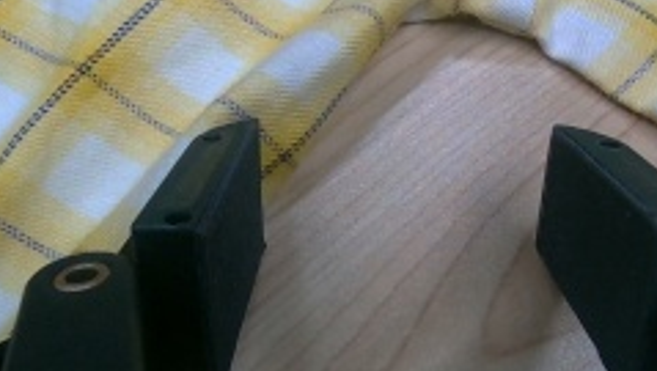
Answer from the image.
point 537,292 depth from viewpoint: 10.6 cm.
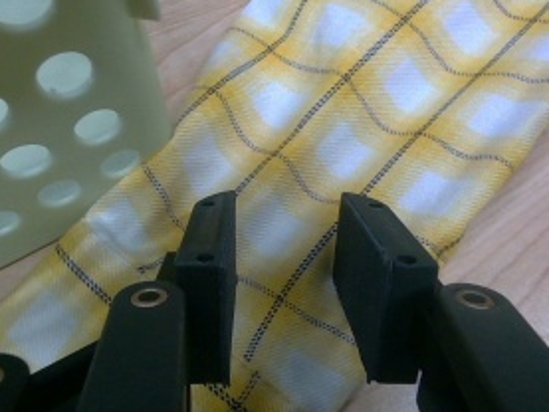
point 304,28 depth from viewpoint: 13.7 cm.
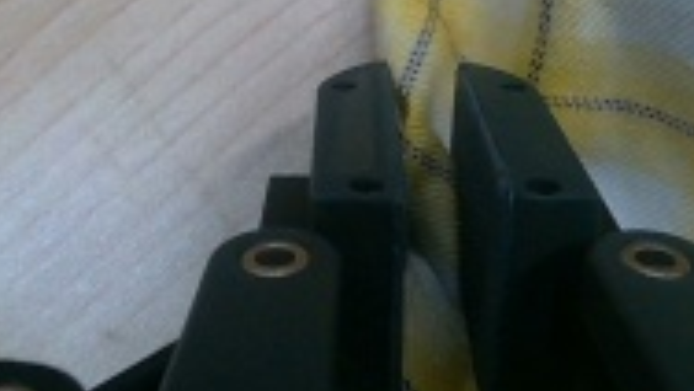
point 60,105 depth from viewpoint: 12.1 cm.
